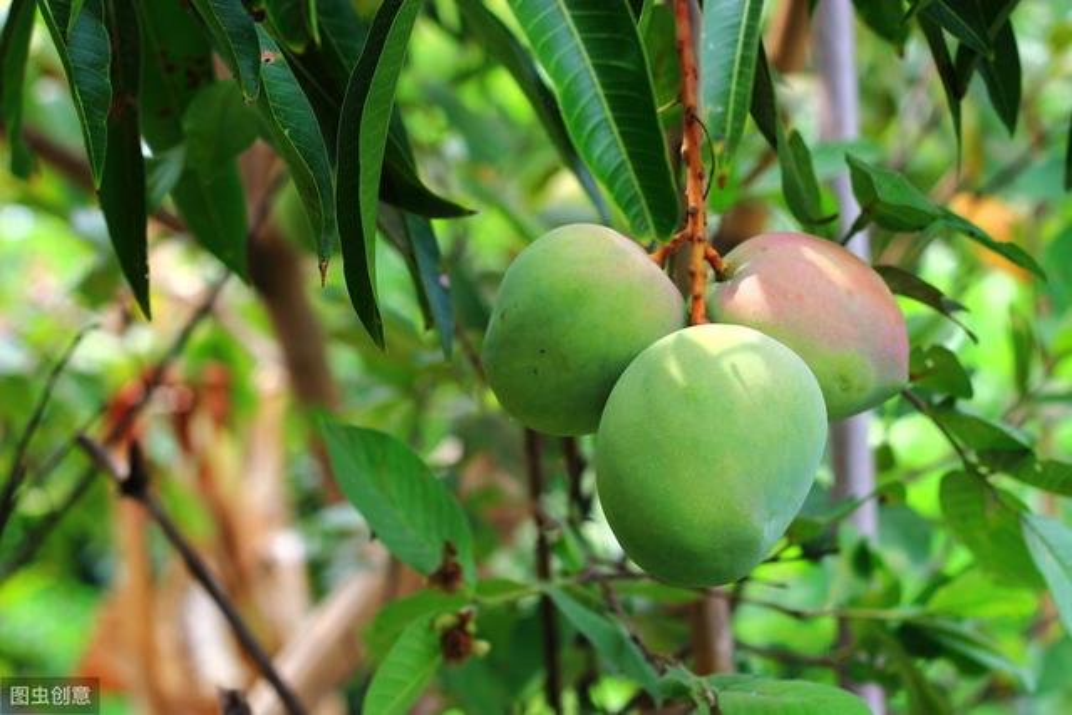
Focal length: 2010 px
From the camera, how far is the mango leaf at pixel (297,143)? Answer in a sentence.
The mango leaf at pixel (297,143) has a depth from the camera of 88.8 cm.
